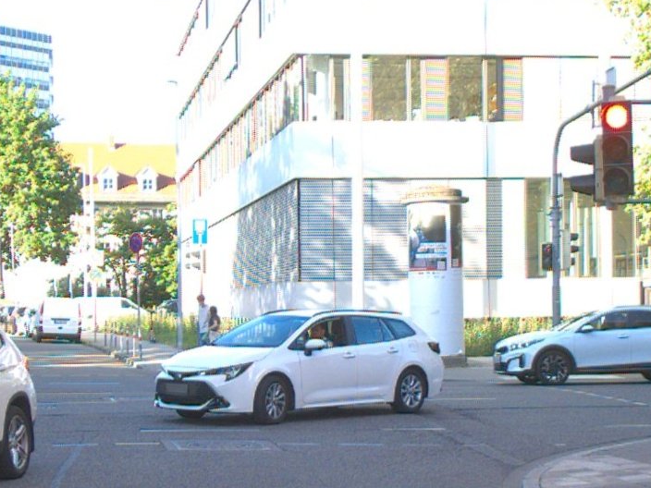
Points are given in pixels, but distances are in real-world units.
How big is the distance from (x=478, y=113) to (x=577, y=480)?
128 ft

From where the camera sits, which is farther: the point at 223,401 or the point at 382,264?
the point at 382,264

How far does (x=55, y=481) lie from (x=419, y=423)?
7.04m

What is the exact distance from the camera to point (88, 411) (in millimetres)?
21626

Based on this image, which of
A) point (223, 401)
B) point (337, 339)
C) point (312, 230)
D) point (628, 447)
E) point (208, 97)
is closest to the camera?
point (628, 447)

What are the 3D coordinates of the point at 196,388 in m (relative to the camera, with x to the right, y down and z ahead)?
(-1.70, 1.81, 19.47)

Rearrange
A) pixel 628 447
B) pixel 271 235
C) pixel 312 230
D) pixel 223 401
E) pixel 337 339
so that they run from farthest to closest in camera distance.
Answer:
pixel 271 235, pixel 312 230, pixel 337 339, pixel 223 401, pixel 628 447

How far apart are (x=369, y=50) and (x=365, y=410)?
27528 mm

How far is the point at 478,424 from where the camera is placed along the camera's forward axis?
62.9 feet

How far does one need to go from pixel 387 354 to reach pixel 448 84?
111 ft

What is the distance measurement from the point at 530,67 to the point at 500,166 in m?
3.24

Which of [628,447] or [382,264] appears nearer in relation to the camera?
[628,447]

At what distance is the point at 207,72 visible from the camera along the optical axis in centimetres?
7482

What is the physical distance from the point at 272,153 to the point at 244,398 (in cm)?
3291

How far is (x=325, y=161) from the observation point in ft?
155

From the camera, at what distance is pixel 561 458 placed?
15.4 meters

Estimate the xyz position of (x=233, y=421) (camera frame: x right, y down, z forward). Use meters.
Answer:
(-1.22, 2.24, 19.63)

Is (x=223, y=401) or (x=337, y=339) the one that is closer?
(x=223, y=401)

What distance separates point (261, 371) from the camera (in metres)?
19.3

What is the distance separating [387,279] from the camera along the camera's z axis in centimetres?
4747

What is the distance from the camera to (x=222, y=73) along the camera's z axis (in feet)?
228

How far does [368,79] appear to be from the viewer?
4783cm

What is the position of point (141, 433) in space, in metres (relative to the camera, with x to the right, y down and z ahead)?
(-2.21, 2.16, 17.76)
